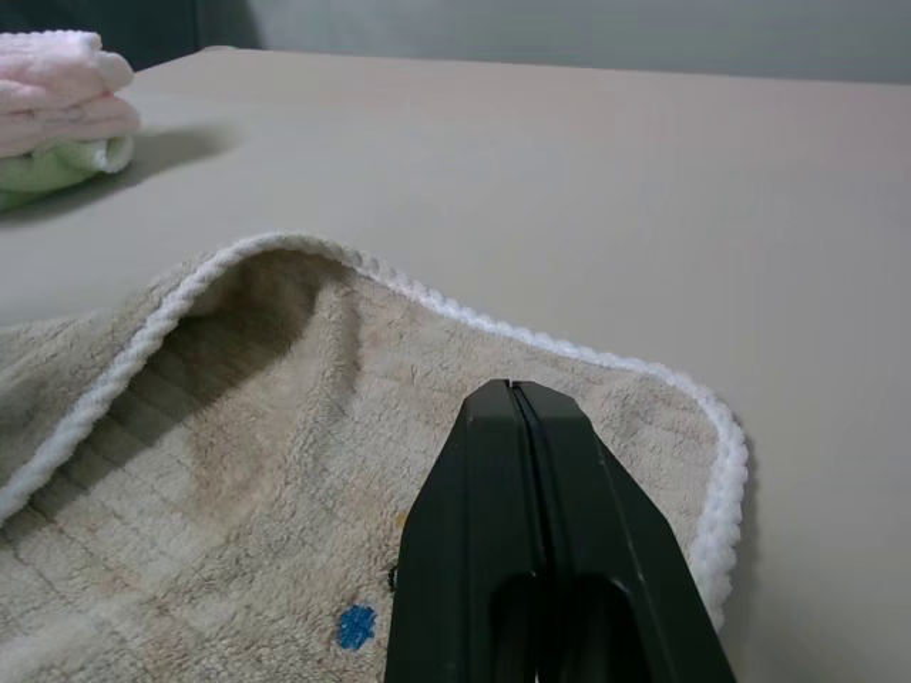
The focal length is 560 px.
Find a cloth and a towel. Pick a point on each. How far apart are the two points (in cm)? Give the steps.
Cloth: at (59, 164), depth ≈ 36.0 cm
Towel: at (54, 70), depth ≈ 33.1 cm
Offset in the image plane ≈ 5.0 cm
Depth offset = 36.0 − 33.1 = 2.9 cm
Total distance = √(offset in the image plane² + depth offset²) = √(5.0² + 2.9²) = 5.8 cm
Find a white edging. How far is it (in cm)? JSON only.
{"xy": [713, 558], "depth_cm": 15.0}
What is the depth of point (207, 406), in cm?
20.5
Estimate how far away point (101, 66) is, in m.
0.347
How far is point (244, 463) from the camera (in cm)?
18.4
